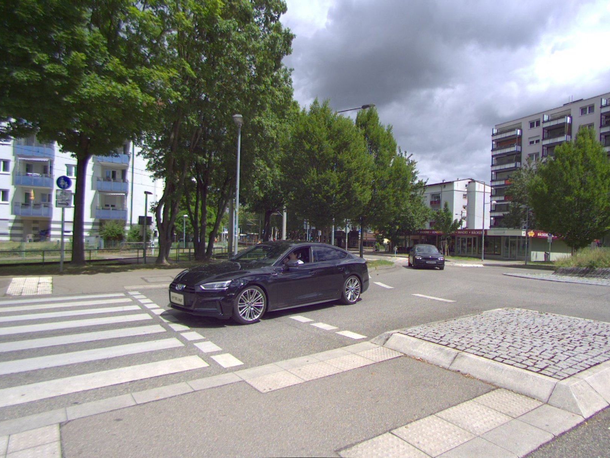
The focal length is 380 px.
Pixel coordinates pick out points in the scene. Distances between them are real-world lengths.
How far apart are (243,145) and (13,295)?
36.3 feet

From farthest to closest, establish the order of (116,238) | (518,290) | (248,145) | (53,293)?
(116,238)
(248,145)
(518,290)
(53,293)

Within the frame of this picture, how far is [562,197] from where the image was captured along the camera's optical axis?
29272mm

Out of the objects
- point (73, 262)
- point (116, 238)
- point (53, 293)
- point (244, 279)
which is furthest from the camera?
point (116, 238)

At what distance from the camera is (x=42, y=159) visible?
124ft

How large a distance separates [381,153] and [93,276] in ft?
50.3

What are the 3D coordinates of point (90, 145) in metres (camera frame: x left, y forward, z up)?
(7.98, 14.10, 2.99)

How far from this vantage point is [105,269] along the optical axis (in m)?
12.5

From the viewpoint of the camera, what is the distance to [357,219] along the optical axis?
22.6m

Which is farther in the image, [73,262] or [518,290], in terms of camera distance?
[73,262]

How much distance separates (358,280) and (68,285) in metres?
7.43

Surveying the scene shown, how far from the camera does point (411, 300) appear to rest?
8.20 m

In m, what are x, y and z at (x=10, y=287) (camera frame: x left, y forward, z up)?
(7.08, 9.14, -1.37)

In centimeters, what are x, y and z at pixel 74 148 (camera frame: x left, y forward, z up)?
(829, 1364, 277)

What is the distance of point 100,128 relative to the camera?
45.3 ft

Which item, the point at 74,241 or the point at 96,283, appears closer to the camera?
the point at 96,283

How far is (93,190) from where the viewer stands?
125 feet

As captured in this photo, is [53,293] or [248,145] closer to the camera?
[53,293]

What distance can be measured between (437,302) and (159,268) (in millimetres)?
9810

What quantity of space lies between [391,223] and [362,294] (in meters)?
47.3

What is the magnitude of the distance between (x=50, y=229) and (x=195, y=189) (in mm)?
24236

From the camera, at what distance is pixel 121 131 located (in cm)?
1446

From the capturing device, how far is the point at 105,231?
116 ft
